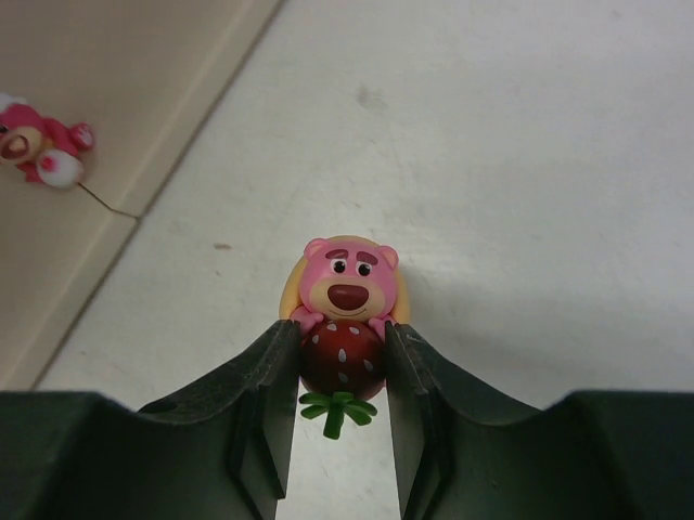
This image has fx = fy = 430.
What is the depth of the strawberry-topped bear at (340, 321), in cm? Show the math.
Real size ≈ 6.9 cm
Edge pixels: (306, 416), (369, 241)
Size in pixels = sqrt((369 - 306)^2 + (416 - 241)^2) = 186 px
Distance = focal length * real size / size in pixels = 430 * 6.9 / 186 = 16.0 cm
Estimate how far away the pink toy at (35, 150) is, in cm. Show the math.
Real size ≈ 3.9 cm
Edge pixels: (26, 180), (47, 118)
Size in pixels = sqrt((47 - 26)^2 + (180 - 118)^2) = 65 px
Distance = focal length * real size / size in pixels = 430 * 3.9 / 65 = 25.8 cm
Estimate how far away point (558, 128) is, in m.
0.23
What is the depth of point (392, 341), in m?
0.13
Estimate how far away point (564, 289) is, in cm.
22.5
